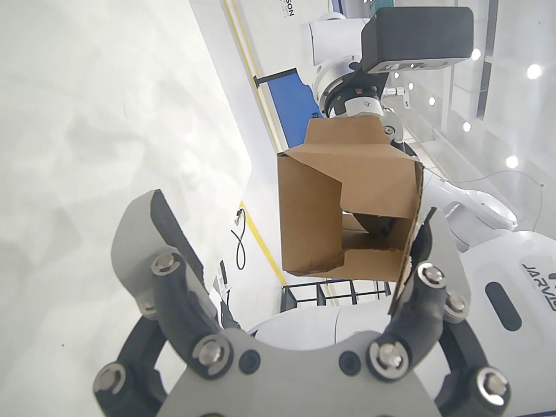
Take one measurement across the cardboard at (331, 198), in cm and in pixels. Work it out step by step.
Real span: about 7.5 cm
Opposite edges: (279, 198), (420, 198)
Span in pixels = 420 - 279 = 141 px
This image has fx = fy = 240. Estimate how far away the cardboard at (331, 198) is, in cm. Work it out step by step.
Distance from the camera = focal length * real span / span in pixels = 240 * 7.5 / 141 = 12.8 cm
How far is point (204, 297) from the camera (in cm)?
7.9
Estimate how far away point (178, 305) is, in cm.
6.9
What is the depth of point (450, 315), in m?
0.075
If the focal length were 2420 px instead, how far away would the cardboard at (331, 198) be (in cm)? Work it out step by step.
Distance from the camera = focal length * real span / span in pixels = 2420 * 7.5 / 141 = 128.7 cm
